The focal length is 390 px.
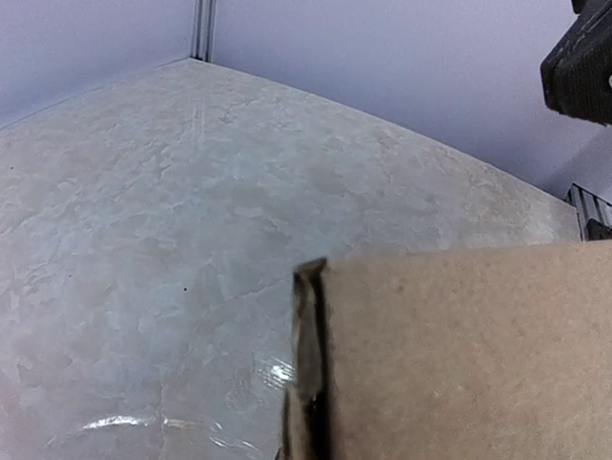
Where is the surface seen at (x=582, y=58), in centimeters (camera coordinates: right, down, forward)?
(7.4, -4.7, 8.1)

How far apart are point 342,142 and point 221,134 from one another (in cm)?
14.6

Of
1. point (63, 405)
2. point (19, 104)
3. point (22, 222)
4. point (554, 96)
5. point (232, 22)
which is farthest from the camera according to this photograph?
point (232, 22)

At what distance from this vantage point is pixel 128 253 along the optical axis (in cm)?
28.1

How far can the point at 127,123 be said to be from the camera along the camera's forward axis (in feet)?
1.447

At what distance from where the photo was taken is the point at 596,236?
0.397m

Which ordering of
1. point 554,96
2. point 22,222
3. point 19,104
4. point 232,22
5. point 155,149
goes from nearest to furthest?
point 554,96 → point 22,222 → point 155,149 → point 19,104 → point 232,22

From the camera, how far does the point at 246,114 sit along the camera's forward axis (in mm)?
501

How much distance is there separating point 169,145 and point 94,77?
0.916 feet

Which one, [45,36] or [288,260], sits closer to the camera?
[288,260]

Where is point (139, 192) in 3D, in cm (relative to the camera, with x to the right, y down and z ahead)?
(-15.3, -3.5, 34.0)

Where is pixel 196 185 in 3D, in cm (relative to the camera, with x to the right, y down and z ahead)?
(-10.3, -4.2, 36.1)

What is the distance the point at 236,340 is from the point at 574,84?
0.732 feet

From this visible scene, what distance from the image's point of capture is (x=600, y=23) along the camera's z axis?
81mm

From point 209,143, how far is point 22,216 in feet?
0.714

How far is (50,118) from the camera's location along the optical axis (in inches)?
17.05

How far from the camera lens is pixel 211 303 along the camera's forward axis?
0.259 m

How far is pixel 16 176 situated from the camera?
0.330 metres

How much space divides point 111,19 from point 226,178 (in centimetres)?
39.4

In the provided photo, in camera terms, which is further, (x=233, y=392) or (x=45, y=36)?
(x=45, y=36)

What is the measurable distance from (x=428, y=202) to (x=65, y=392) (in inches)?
14.57

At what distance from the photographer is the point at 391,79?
596mm

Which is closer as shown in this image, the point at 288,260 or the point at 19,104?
the point at 288,260
